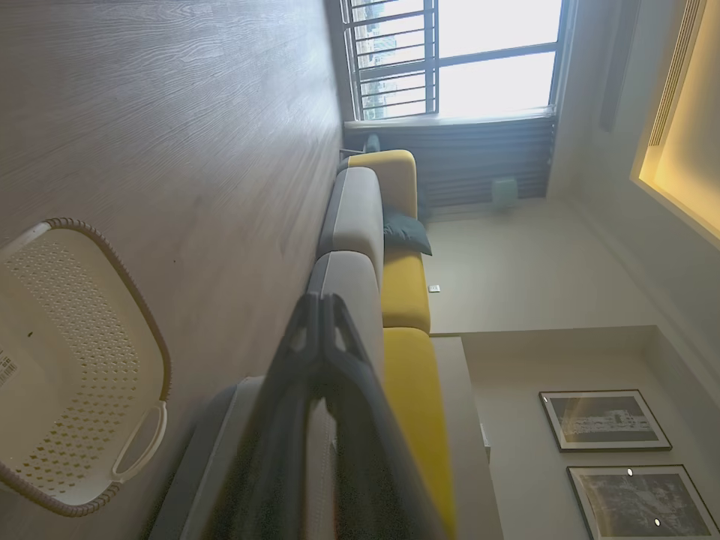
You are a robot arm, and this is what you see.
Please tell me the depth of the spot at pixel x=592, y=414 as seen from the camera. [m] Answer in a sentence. The depth of the spot at pixel x=592, y=414 is 2.59 m.
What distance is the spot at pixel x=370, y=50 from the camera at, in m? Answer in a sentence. Seen from the camera, the spot at pixel x=370, y=50 lies at a depth of 3.55 m.
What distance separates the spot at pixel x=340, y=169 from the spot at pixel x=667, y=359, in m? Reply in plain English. Straight-line distance, the spot at pixel x=340, y=169 to the spot at pixel x=667, y=359: 2.69 m.
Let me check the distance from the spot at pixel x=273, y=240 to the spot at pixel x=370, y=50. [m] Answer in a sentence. The straight-line distance between the spot at pixel x=273, y=240 and the spot at pixel x=370, y=50 is 2.99 m.
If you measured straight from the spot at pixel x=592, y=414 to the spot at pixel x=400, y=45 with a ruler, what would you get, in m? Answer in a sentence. Going straight from the spot at pixel x=592, y=414 to the spot at pixel x=400, y=45 covers 3.54 m.
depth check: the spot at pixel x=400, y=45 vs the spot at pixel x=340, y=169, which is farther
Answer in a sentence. Checking the spot at pixel x=400, y=45 against the spot at pixel x=340, y=169, the farther from the camera turns out to be the spot at pixel x=400, y=45.
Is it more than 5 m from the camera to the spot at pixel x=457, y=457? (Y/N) N
